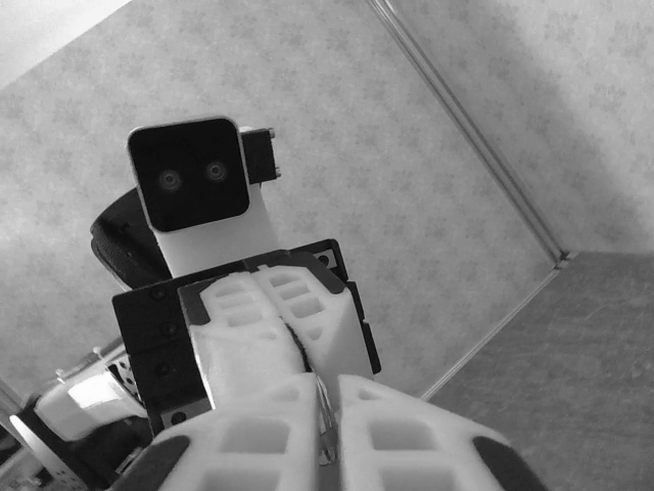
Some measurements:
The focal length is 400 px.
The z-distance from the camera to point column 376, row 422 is 2.8 inches.
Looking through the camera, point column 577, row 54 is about 22.3 inches away.
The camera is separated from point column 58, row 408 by 14.9 inches.
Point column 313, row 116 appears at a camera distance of 31.6 inches.
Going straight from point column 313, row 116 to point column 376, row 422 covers 30.9 inches.
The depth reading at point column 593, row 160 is 26.3 inches.
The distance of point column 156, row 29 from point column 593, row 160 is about 32.1 inches.
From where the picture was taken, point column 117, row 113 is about 28.9 inches away.
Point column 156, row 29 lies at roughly 29.2 inches from the camera.
